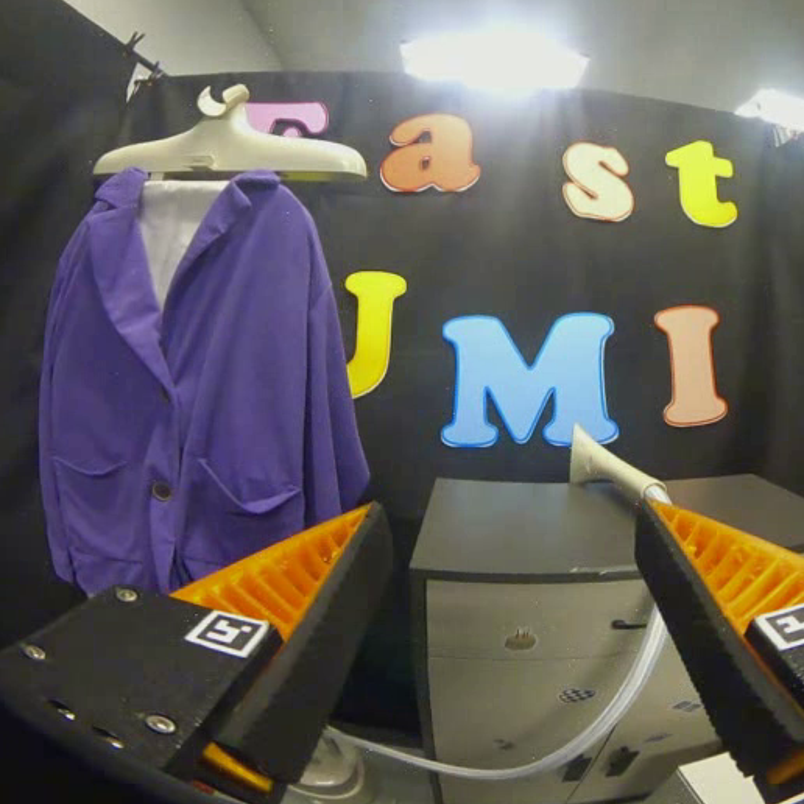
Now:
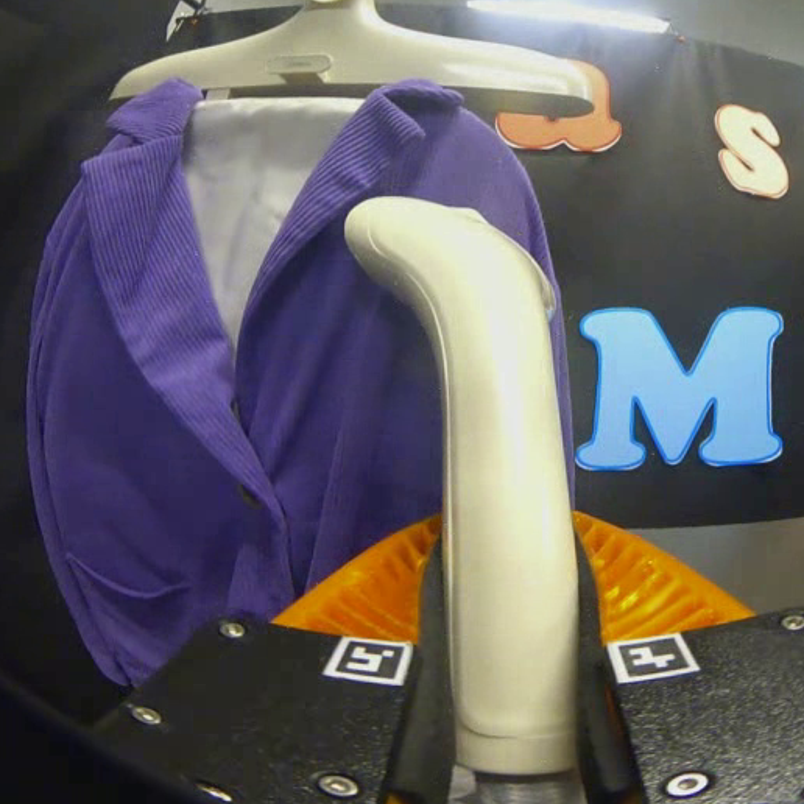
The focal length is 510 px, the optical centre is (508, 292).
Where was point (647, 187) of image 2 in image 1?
[502, 217]
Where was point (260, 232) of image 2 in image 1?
[176, 257]
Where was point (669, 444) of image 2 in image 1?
[517, 427]
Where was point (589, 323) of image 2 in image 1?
[449, 328]
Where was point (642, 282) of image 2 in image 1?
[495, 295]
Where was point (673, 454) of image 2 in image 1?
[521, 434]
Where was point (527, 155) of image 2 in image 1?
[402, 197]
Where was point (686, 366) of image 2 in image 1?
[529, 363]
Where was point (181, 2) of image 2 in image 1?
[139, 65]
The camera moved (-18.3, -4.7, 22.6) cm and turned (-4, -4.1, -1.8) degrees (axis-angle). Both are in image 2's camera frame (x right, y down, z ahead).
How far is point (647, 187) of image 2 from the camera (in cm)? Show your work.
In image 1: (502, 217)
Lens distortion: too large to triangulate
Depth by eye ≈ 88.6 cm
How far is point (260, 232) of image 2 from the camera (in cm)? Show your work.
In image 1: (176, 257)
Lens distortion: too large to triangulate
Depth by eye ≈ 28.0 cm
